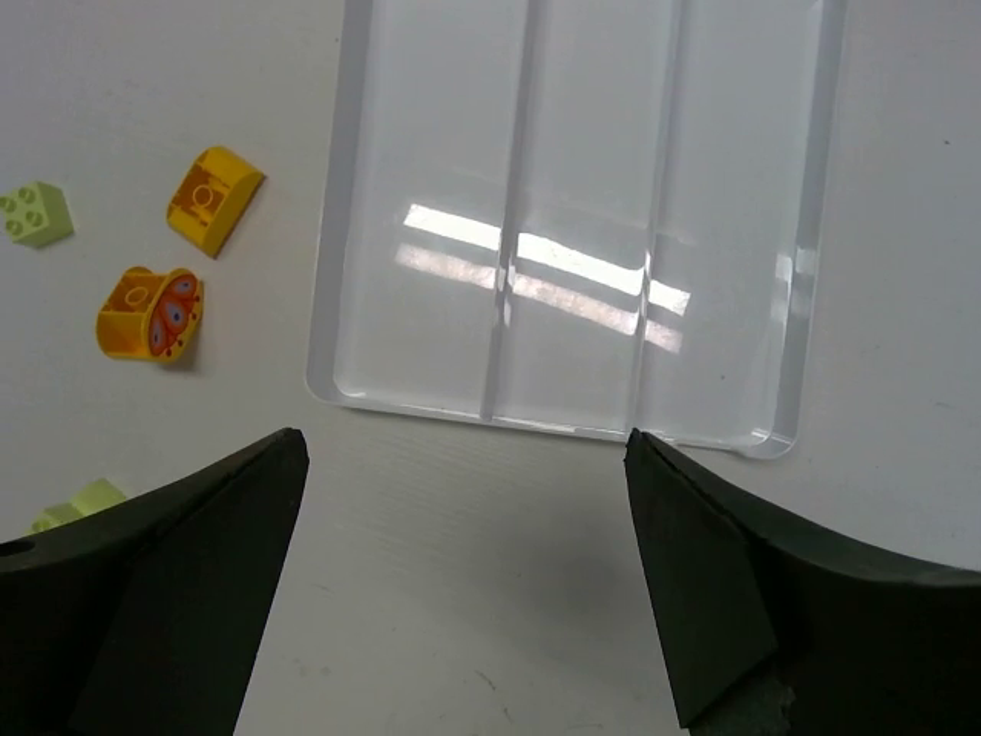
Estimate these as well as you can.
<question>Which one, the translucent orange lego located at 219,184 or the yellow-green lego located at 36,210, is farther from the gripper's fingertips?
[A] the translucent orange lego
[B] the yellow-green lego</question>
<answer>[B]</answer>
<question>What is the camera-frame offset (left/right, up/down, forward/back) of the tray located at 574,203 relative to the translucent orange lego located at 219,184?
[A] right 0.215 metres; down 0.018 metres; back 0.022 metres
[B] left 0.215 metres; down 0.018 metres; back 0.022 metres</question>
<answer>[A]</answer>
